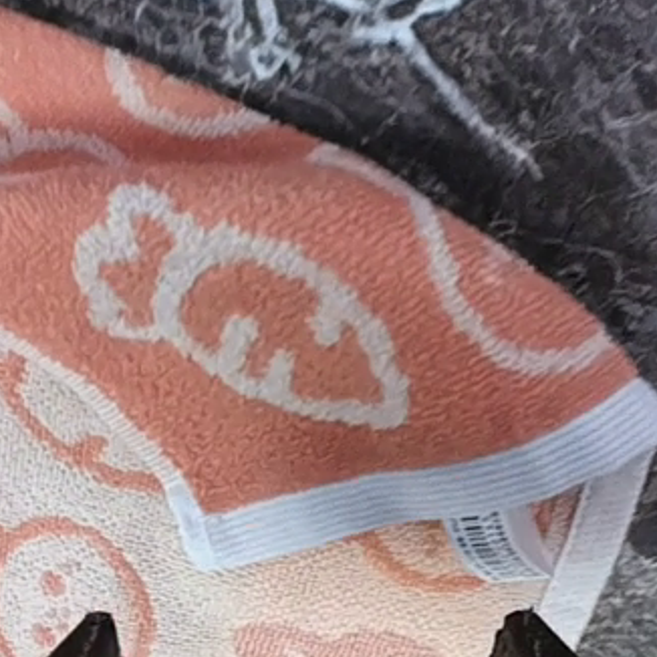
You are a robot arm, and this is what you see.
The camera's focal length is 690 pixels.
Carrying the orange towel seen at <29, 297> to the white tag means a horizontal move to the right in the frame.
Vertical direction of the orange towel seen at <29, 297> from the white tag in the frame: up
